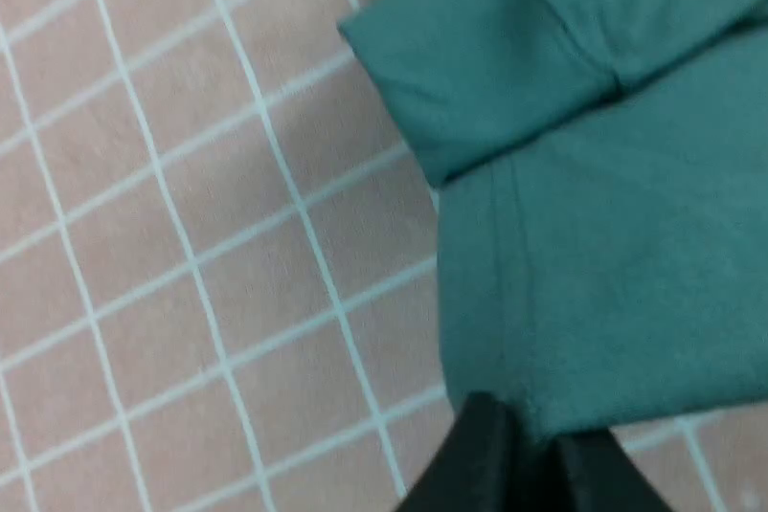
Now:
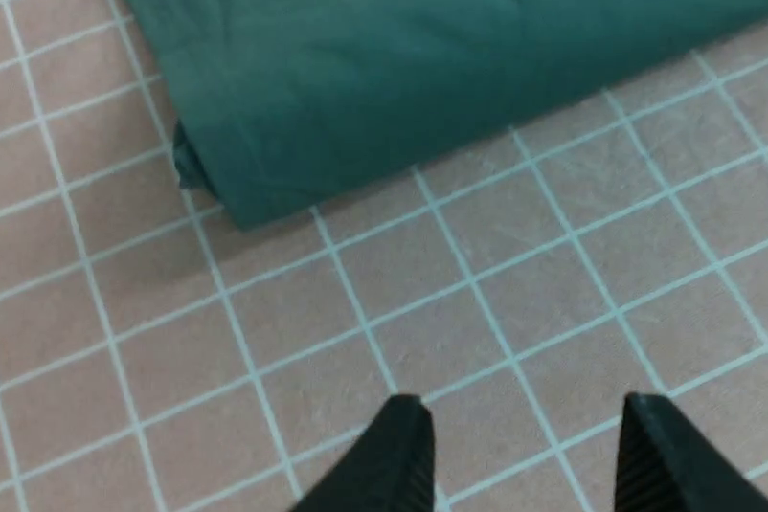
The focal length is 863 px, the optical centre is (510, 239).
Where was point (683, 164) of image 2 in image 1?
out of view
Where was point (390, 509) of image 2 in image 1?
on the gripper
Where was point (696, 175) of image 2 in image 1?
out of view
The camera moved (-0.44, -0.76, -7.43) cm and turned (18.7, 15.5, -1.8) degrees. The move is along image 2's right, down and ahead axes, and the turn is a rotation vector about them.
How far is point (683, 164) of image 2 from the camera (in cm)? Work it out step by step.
Same point in image 1: out of view, so can't triangulate
Depth by eye ~ 39.0 cm
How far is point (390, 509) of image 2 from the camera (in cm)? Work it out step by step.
Same point in image 1: it moves with the camera, so can't triangulate
Depth by eye ~ 8.5 cm
